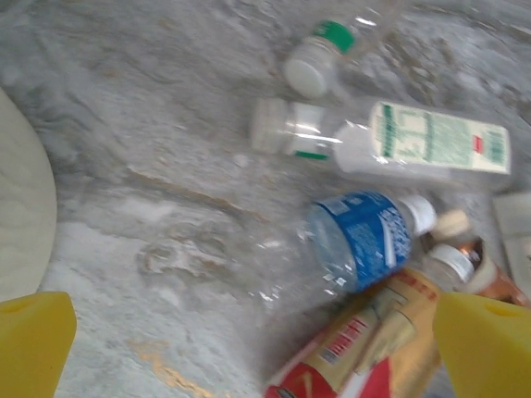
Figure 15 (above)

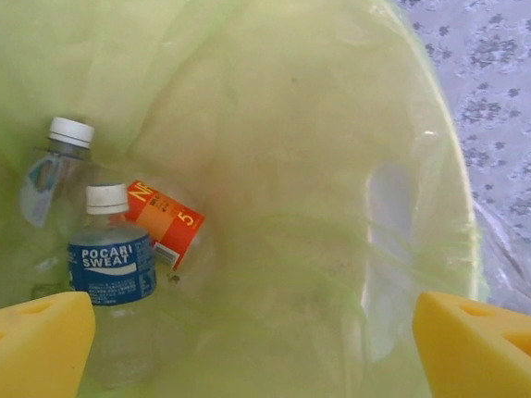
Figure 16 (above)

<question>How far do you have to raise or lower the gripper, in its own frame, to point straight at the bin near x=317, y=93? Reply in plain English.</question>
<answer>To line the gripper up with the bin near x=317, y=93 in its own frame, it must move 28 millimeters up.</answer>
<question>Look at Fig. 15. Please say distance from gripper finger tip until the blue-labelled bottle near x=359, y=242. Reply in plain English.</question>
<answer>The separation between the fingertips and the blue-labelled bottle near x=359, y=242 measures 165 millimeters.</answer>
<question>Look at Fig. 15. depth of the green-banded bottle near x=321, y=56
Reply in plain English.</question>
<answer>From where the picture was taken, the green-banded bottle near x=321, y=56 is about 274 millimeters away.</answer>
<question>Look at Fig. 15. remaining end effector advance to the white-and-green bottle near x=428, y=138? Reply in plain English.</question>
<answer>Measured along the approach axis, the fingertips are short of the white-and-green bottle near x=428, y=138 by 184 millimeters.</answer>
